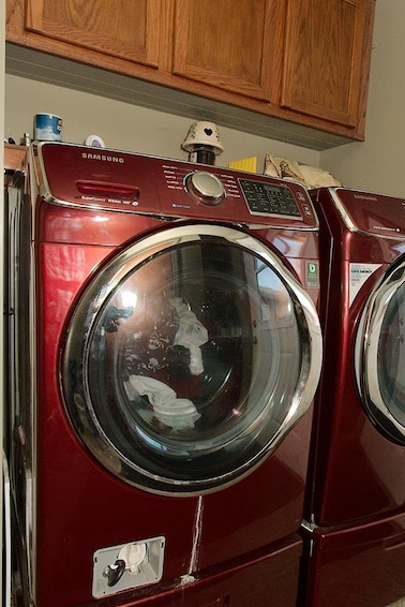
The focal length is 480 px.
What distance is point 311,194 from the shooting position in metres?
1.41

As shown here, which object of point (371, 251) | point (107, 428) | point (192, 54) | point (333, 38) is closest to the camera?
point (107, 428)

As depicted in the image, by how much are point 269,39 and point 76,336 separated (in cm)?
154

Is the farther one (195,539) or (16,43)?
(16,43)

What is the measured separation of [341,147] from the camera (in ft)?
7.80

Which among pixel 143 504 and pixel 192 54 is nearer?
pixel 143 504

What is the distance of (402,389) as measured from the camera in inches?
55.5

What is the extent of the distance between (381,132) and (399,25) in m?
0.45

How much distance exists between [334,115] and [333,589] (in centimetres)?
186

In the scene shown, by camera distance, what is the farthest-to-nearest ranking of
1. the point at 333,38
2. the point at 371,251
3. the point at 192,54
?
the point at 333,38, the point at 192,54, the point at 371,251

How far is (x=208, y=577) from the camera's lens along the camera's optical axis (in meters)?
1.19

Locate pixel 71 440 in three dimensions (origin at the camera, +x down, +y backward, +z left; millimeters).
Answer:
(285, -1018, 269)

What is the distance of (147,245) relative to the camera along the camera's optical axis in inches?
39.7

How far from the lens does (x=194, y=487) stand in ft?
3.69

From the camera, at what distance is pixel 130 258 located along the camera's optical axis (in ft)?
3.26

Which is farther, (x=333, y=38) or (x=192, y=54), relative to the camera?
(x=333, y=38)

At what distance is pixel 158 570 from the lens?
45.1 inches

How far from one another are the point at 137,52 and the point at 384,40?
3.87 ft

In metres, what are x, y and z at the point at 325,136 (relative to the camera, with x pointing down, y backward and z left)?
(-0.80, -2.26, -0.59)

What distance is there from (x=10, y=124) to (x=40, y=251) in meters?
1.13

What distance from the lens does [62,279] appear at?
979 millimetres

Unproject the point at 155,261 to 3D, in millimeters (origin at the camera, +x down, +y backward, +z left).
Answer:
(-89, -1032, 96)

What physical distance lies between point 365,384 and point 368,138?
139cm
